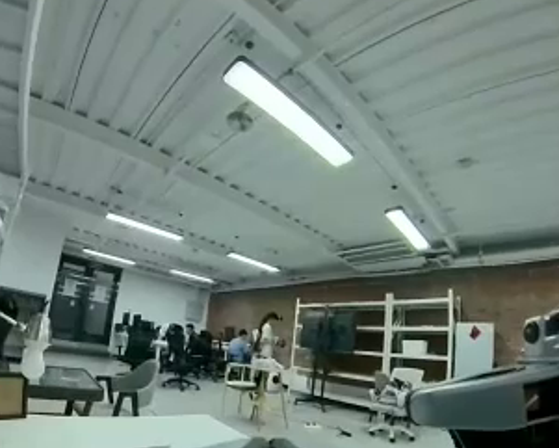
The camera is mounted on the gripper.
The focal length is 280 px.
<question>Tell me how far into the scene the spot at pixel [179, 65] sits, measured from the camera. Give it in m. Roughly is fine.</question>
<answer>2.02 meters</answer>
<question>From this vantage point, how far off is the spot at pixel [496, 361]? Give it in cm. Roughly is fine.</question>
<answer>324 centimeters</answer>
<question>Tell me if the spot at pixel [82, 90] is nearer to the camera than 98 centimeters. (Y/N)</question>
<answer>N</answer>
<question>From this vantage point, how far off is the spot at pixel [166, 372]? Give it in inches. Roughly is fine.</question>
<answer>171 inches</answer>
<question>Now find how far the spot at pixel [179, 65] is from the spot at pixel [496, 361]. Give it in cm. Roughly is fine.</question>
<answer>520 centimeters</answer>
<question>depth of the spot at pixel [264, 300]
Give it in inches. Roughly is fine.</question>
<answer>214 inches</answer>
